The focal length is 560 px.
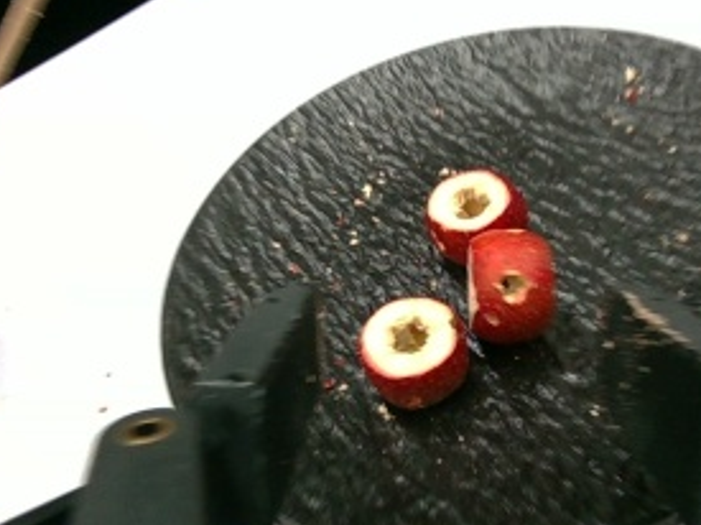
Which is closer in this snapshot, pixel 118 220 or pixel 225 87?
pixel 118 220

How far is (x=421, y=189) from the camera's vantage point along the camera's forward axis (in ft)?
0.672

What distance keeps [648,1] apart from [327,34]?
0.177 meters

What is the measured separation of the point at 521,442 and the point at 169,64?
347 mm

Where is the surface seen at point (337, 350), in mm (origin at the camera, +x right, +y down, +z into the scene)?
(-3, 27, 171)

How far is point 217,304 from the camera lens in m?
0.191

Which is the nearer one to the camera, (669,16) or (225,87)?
(669,16)

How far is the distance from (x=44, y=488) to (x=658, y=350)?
0.195 metres

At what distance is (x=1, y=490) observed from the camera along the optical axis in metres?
0.198

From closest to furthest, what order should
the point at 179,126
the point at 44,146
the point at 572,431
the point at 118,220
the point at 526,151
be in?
the point at 572,431
the point at 526,151
the point at 118,220
the point at 179,126
the point at 44,146

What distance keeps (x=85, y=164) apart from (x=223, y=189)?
0.145 meters

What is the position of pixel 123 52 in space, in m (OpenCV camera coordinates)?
(-0.160, -0.151, 0.424)

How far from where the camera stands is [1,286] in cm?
28.1

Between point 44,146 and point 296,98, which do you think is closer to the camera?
point 296,98

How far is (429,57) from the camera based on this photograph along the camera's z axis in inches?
9.35

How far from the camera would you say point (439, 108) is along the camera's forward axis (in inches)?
8.88

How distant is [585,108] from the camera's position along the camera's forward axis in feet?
0.642

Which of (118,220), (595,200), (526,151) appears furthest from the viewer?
(118,220)

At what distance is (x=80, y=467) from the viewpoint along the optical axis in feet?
0.630

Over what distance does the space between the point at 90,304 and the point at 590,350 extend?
202mm

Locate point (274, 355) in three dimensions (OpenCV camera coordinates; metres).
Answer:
(-0.010, 0.012, 0.075)

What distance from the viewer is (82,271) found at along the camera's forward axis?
0.867 ft

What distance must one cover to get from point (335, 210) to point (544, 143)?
0.081 m
